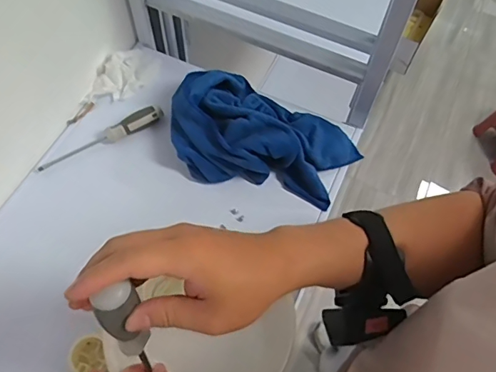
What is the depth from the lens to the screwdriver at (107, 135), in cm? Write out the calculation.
Opposite edges: (36, 171), (161, 109)
True span across the line of sight ≈ 20.2 cm
Span in the image = √((161 − 36)² + (171 − 109)²) = 140 px
Focal length ≈ 460 px
Depth = focal length × true span ÷ span in the image = 460 × 20.2 ÷ 140 = 66.4 cm
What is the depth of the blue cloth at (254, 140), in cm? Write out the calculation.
Opposite edges: (186, 75), (356, 161)
True span across the line of sight ≈ 27.1 cm
Span in the image = √((356 − 186)² + (161 − 75)²) = 191 px
Depth = focal length × true span ÷ span in the image = 460 × 27.1 ÷ 191 = 65.3 cm
